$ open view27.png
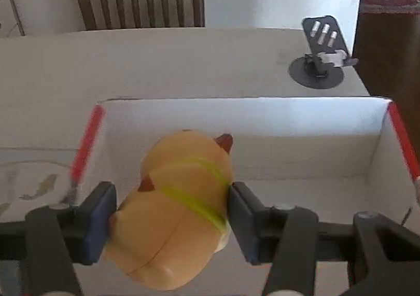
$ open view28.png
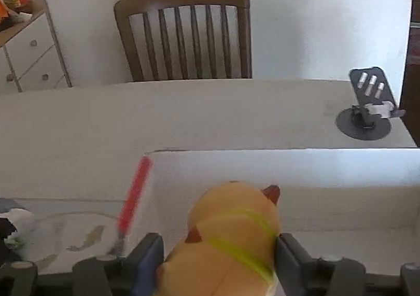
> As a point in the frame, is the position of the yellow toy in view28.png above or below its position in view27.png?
Below.
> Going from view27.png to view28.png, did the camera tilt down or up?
Up.
